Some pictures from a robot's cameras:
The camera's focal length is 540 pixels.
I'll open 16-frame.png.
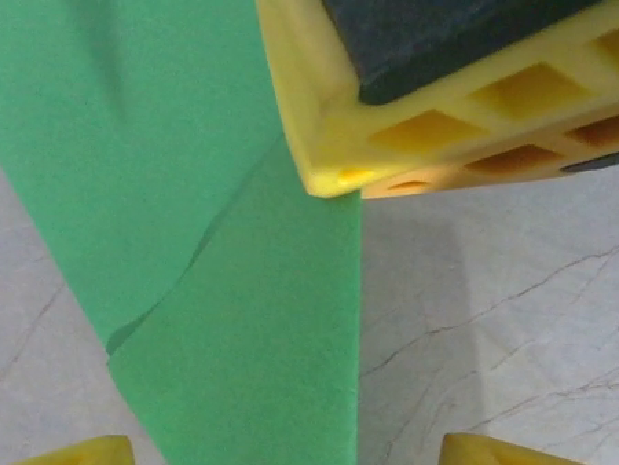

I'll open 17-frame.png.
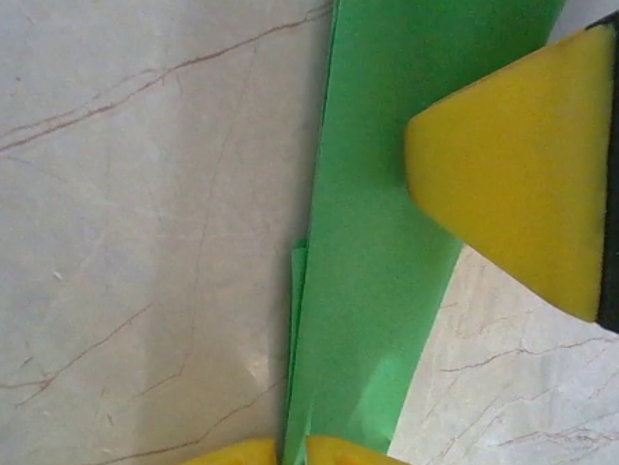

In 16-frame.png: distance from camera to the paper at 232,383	11.7cm.
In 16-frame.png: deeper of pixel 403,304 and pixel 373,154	Pixel 403,304.
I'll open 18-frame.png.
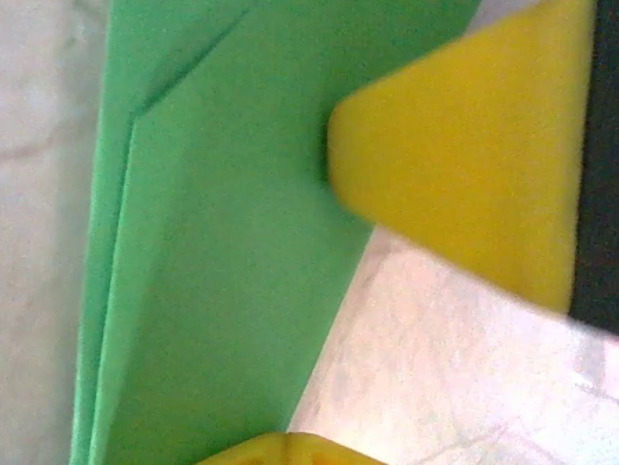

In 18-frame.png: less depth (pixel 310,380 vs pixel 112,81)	Pixel 112,81.
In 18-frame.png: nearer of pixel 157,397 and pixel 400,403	Pixel 157,397.
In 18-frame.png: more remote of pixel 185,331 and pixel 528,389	Pixel 528,389.
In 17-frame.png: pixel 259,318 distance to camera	8.7cm.
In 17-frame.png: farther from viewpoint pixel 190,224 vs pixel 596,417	Pixel 596,417.
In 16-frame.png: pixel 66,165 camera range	14.6cm.
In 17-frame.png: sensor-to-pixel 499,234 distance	7.6cm.
